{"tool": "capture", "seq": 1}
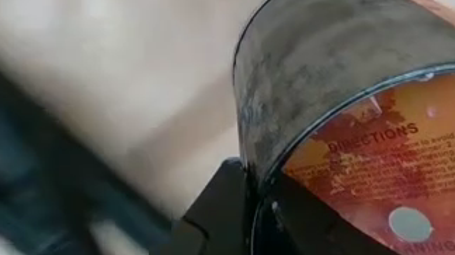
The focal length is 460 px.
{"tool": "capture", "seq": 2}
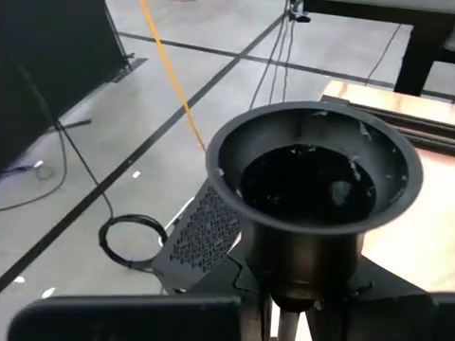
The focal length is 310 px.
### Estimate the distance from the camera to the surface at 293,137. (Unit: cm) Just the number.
8.2

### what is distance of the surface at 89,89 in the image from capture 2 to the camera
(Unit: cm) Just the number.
248.4

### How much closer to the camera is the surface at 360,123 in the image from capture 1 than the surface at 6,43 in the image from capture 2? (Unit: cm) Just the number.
170.2

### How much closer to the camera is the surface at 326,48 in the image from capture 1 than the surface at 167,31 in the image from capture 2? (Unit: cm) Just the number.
319.7

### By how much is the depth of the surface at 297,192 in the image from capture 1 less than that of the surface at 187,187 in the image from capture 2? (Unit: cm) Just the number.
161.2

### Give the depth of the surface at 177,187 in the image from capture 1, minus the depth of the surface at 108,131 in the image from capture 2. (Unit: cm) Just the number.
-189.4

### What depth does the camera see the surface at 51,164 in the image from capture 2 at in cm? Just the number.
195.5

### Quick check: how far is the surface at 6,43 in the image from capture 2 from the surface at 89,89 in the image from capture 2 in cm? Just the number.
68.5

